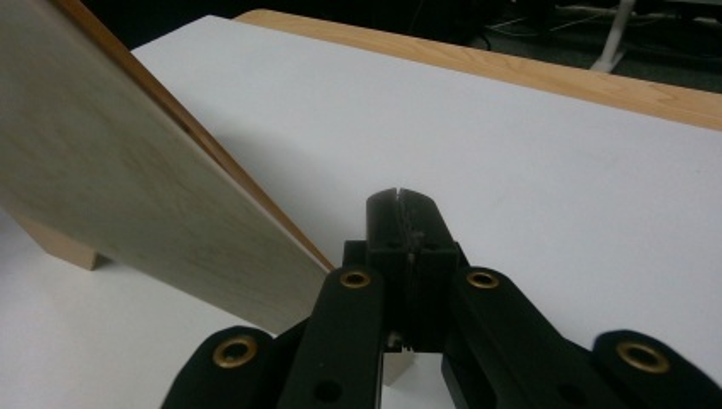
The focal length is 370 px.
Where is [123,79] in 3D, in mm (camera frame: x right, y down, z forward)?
(-43, -23, 67)

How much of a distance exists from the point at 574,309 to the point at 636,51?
175.4cm

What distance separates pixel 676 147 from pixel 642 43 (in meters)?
1.647

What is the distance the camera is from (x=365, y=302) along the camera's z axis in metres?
0.066

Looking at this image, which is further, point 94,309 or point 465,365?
point 94,309

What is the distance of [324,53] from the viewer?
39.9cm

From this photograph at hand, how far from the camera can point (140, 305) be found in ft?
0.686

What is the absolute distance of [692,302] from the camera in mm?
168

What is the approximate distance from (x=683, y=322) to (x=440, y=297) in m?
0.153

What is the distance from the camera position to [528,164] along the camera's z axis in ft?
0.793

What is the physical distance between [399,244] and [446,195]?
16.0 centimetres

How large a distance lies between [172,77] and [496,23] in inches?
69.15

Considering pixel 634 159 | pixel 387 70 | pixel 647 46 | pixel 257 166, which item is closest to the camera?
pixel 634 159

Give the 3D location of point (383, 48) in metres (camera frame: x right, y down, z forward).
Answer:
(0.028, -0.180, 0.429)

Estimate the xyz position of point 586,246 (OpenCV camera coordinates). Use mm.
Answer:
(120, 22, 195)

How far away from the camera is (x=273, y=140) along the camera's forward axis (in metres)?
0.300

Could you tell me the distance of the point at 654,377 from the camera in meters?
0.051

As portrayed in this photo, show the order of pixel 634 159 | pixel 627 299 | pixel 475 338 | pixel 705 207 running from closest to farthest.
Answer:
1. pixel 475 338
2. pixel 627 299
3. pixel 705 207
4. pixel 634 159

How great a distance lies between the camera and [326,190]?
25.2cm

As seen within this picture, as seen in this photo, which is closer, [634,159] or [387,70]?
[634,159]

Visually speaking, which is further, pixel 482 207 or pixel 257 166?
pixel 257 166

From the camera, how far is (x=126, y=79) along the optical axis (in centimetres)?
6.7

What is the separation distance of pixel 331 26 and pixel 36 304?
0.428 m
